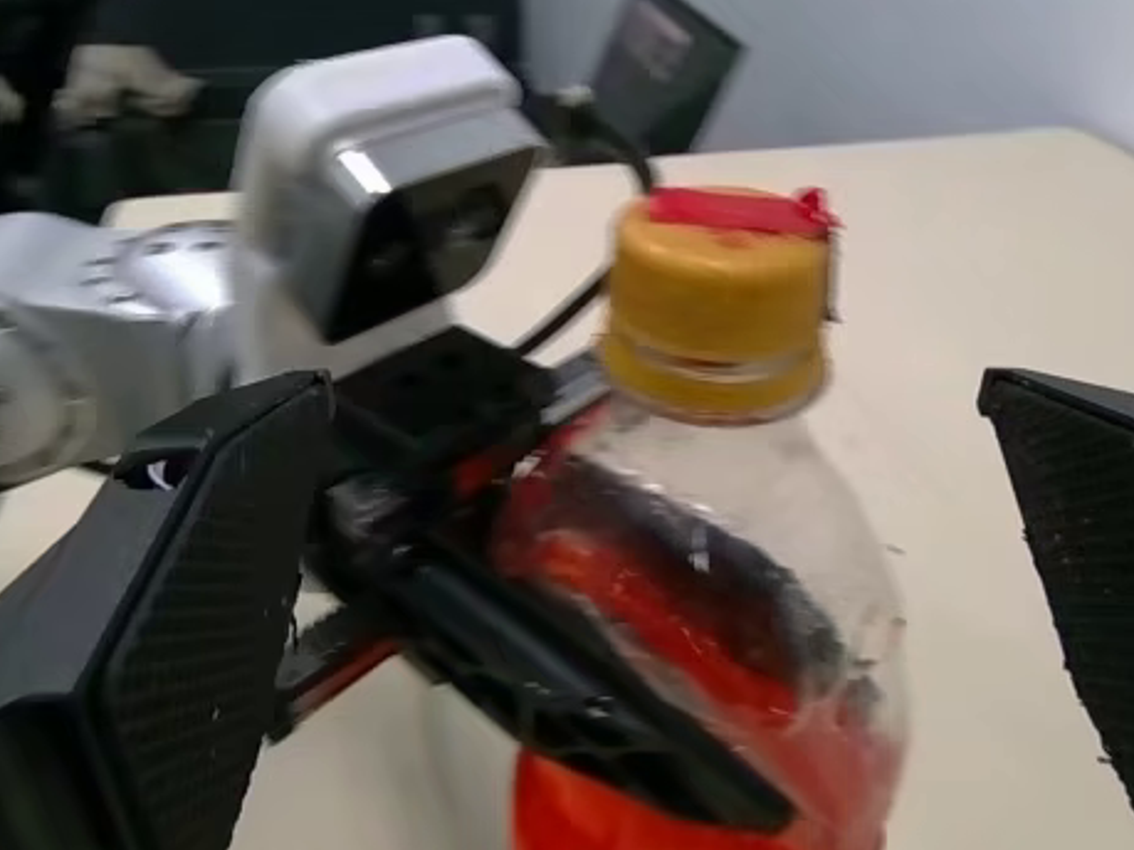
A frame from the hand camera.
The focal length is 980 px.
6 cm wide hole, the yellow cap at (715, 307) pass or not yes
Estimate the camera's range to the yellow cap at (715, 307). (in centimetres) Somewhere near 12.1 cm.
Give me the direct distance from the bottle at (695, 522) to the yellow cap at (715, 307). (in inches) 1.3 in
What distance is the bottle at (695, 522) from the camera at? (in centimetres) That's 13.5 cm.
